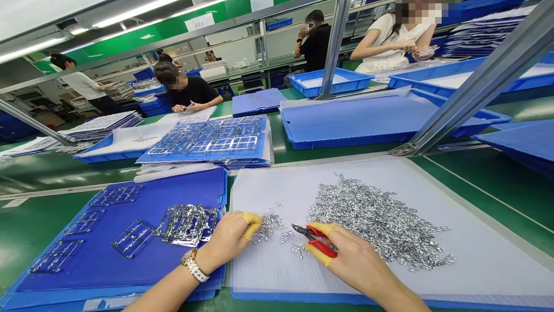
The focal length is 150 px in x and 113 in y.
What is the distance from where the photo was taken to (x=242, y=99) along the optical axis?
1.100 meters

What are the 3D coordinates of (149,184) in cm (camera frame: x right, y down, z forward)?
(-46.7, 14.1, 43.9)

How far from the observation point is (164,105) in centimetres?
212.9

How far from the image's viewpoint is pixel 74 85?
1.340 m

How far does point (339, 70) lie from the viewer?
49.01 inches

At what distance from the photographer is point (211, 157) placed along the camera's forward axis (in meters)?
0.462

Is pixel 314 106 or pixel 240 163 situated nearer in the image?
pixel 240 163

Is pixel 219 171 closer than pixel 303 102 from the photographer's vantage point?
Yes

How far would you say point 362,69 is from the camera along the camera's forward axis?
141.5 centimetres

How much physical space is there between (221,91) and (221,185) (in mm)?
3820

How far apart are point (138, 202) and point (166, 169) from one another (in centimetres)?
17.5

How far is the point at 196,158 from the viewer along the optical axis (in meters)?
0.463

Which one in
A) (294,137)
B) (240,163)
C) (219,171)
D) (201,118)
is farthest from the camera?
(201,118)

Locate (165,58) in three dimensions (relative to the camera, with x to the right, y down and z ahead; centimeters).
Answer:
(-76.8, -90.9, 86.4)

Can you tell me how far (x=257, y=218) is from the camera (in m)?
0.300

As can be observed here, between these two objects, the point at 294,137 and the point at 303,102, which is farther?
the point at 303,102

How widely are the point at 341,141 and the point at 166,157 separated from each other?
2.084 feet

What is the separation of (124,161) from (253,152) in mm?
1147

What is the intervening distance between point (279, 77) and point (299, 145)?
2.987 metres

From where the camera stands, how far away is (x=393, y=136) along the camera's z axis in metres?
0.590

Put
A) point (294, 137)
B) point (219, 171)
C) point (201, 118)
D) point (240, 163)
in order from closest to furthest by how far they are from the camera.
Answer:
point (240, 163), point (219, 171), point (294, 137), point (201, 118)

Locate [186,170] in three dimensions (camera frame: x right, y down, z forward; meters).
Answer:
(-0.339, 0.072, 0.483)

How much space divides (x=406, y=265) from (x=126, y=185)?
2.613 ft
